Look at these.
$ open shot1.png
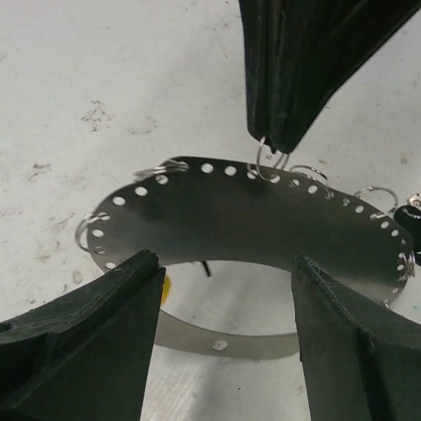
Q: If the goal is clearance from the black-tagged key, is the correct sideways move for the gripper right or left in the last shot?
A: left
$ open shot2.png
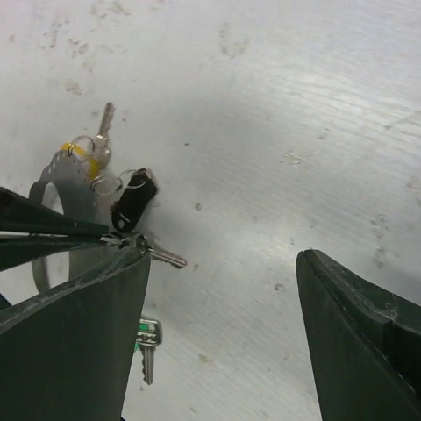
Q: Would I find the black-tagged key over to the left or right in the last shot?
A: left
